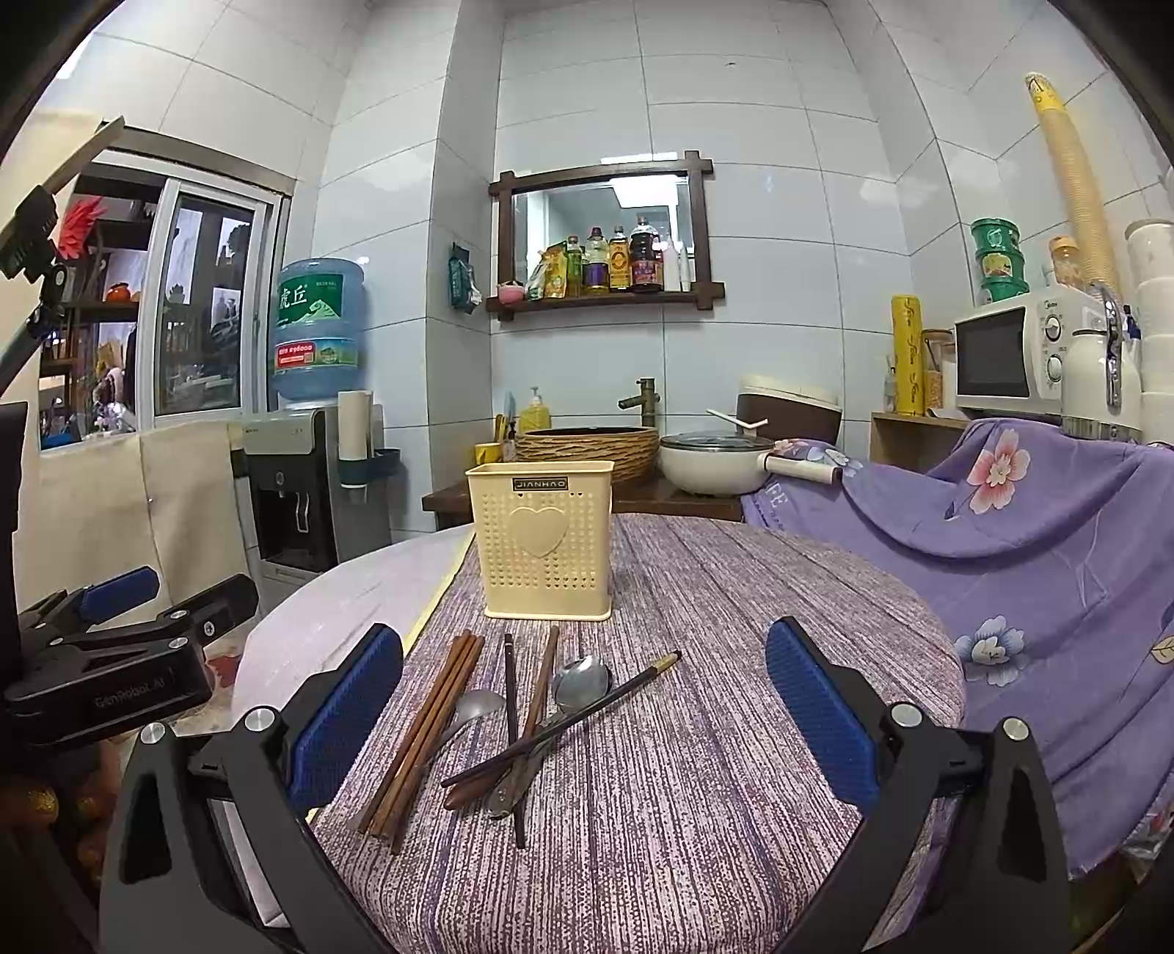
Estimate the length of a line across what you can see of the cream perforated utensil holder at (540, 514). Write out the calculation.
Actual span: about 13.3 cm
Edge pixels: (477, 540), (609, 540)
Span in pixels = 609 - 477 = 132 px
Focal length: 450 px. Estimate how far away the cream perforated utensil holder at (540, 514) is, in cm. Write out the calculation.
Distance from the camera = focal length * actual span / span in pixels = 450 * 13.3 / 132 = 45.3 cm
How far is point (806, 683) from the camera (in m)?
0.09
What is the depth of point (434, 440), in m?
1.19
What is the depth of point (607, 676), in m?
0.32
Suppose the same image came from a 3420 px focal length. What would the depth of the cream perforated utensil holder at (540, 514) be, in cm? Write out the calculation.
Distance from the camera = focal length * actual span / span in pixels = 3420 * 13.3 / 132 = 344.6 cm
